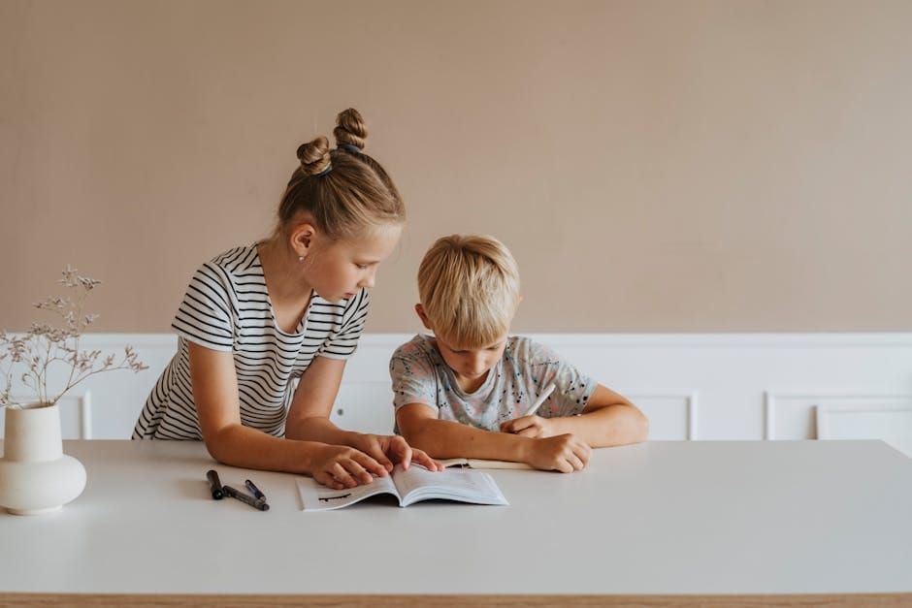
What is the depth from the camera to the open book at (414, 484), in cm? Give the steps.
Opposite edges: (297, 490), (497, 483)
Real size across the view: about 28.6 cm
Apparent size = sqrt((497 - 297)^2 + (490 - 483)^2) = 200 px
Focal length: about 910 px
Distance from the camera = focal length * real size / apparent size = 910 * 28.6 / 200 = 130.1 cm
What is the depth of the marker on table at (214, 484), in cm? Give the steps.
Opposite edges: (209, 470), (220, 500)
Real size across the view: about 4.7 cm
Apparent size = sqrt((220 - 209)^2 + (500 - 470)^2) = 32 px
Distance from the camera = focal length * real size / apparent size = 910 * 4.7 / 32 = 133.7 cm
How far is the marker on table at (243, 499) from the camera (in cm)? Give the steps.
Opposite edges: (221, 489), (269, 507)
Real size across the view: about 7.2 cm
Apparent size = sqrt((269 - 221)^2 + (507 - 489)^2) = 51 px
Distance from the camera = focal length * real size / apparent size = 910 * 7.2 / 51 = 128.5 cm
